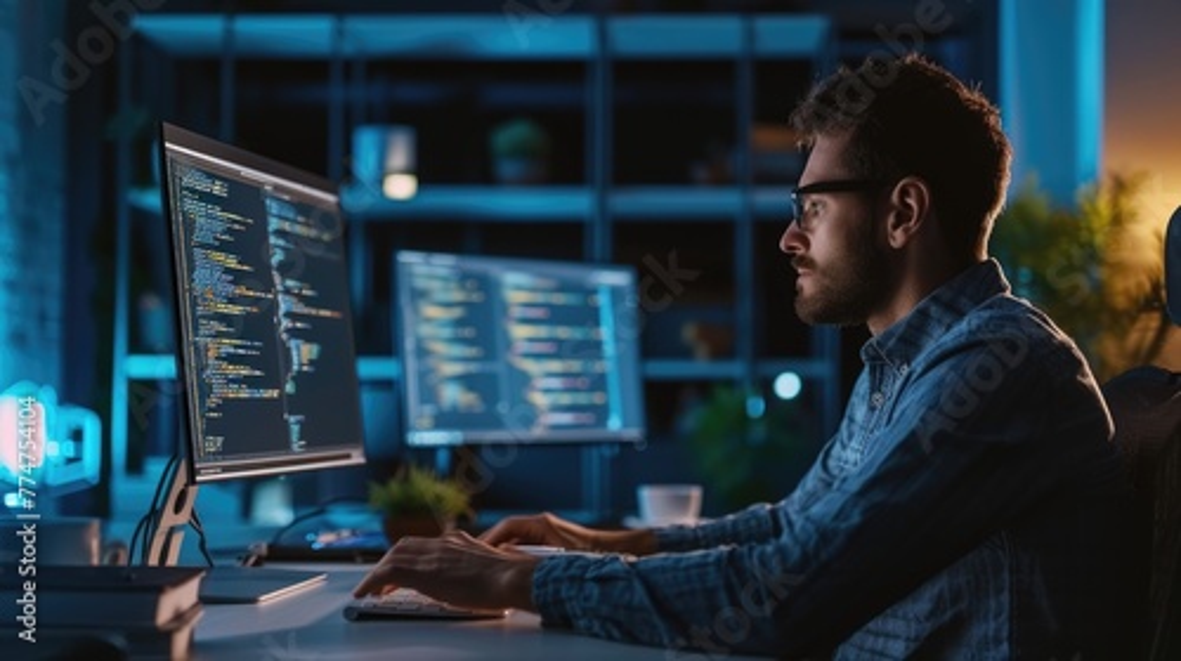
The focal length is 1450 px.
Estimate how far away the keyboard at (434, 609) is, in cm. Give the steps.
Endpoints: (343, 610), (506, 610)
True span ≈ 15.3 cm
Span in the image = 506 - 343 = 163 px
Distance from the camera = focal length · true span / span in the image = 1450 · 15.3 / 163 = 136.1 cm
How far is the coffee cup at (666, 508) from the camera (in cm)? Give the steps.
Endpoints: (638, 505), (702, 505)
True span ≈ 11.0 cm
Span in the image = 702 - 638 = 64 px
Distance from the camera = focal length · true span / span in the image = 1450 · 11.0 / 64 = 249.2 cm
